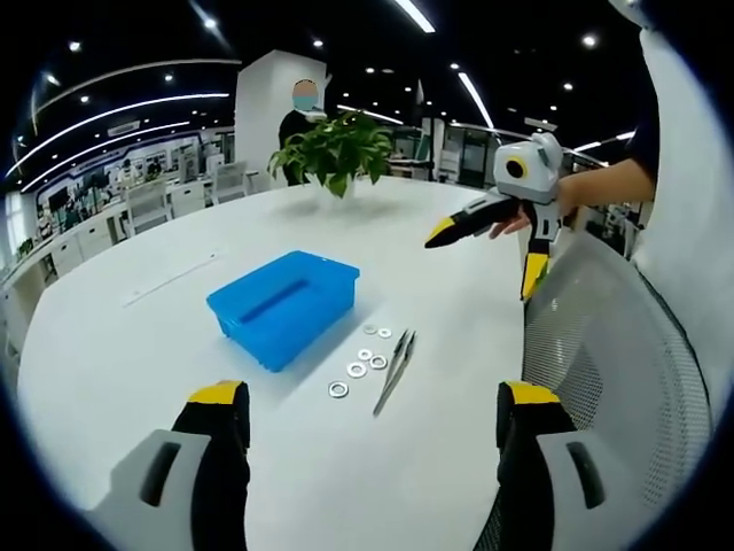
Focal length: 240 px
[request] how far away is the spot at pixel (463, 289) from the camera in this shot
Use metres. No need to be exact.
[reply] It's 0.39 metres away.
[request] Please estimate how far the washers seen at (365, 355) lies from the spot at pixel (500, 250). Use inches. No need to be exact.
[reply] It comes to 19 inches.
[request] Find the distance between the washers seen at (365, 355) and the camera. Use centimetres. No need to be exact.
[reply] The depth is 26 centimetres.
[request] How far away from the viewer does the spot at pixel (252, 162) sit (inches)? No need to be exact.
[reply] It's 114 inches away.
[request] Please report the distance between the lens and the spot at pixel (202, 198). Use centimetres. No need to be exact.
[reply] The depth is 204 centimetres.
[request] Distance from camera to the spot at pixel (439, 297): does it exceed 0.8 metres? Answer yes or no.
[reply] no
